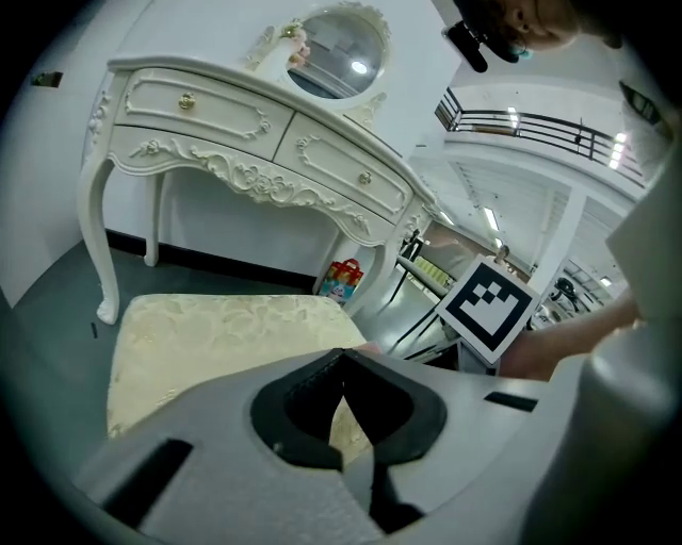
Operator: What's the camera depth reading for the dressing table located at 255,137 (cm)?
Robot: 24.3 centimeters.
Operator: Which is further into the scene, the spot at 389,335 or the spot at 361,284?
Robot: The spot at 389,335.
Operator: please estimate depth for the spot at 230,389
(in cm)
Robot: 5.4 centimeters.
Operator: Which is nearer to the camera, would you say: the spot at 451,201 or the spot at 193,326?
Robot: The spot at 193,326.
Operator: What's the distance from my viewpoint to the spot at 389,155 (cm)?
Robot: 33.0 centimeters.
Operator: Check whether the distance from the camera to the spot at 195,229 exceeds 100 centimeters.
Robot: No.
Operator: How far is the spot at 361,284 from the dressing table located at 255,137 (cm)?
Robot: 56.9 centimeters.
